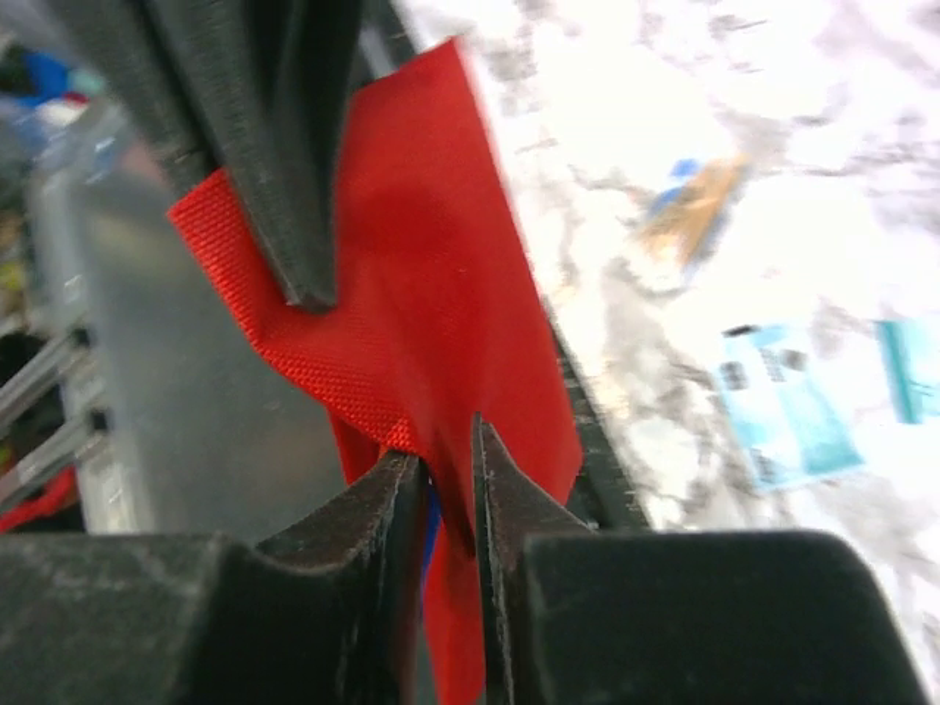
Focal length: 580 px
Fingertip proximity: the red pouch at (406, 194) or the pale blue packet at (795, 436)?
the red pouch
